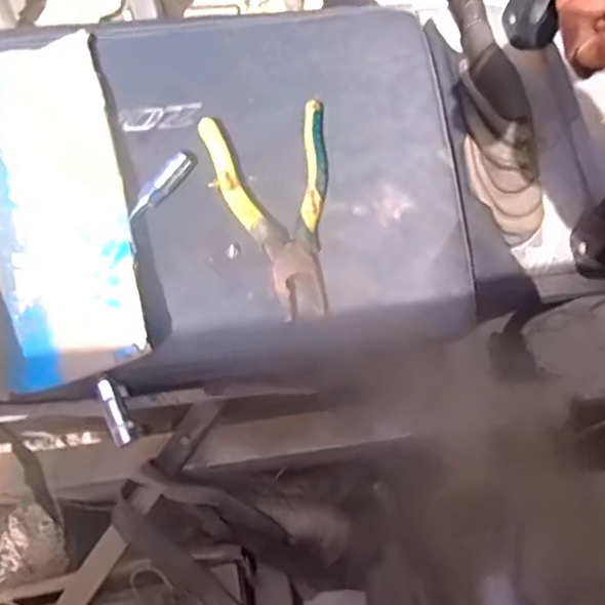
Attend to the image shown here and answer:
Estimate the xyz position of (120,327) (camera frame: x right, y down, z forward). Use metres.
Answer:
(-0.134, 0.019, 0.470)

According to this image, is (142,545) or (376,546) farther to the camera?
(376,546)

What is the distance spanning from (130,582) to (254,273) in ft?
1.213

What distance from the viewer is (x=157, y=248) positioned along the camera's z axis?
1.686 ft

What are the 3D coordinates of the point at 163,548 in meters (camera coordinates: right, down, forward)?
(-0.135, 0.239, 0.621)

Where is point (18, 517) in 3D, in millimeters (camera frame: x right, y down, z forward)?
(-303, 230, 683)

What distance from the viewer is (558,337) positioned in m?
1.199

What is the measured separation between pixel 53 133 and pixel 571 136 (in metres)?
0.478

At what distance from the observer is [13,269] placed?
0.494m

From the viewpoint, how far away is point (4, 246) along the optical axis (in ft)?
1.639

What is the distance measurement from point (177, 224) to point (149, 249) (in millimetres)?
31

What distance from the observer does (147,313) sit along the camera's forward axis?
0.489 m

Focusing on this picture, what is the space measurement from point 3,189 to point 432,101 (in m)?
0.368

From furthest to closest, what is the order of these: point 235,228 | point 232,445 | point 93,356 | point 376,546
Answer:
1. point 376,546
2. point 232,445
3. point 235,228
4. point 93,356

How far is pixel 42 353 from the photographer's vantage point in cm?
46.7

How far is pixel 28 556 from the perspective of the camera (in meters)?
0.683

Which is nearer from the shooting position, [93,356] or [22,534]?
[93,356]

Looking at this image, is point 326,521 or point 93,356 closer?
point 93,356

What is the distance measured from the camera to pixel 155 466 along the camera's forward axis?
24.10 inches

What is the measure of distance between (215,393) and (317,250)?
0.464ft

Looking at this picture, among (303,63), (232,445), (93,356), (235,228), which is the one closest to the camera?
(93,356)

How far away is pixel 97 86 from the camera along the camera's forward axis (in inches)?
21.81

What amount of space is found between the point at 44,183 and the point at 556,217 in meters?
0.450
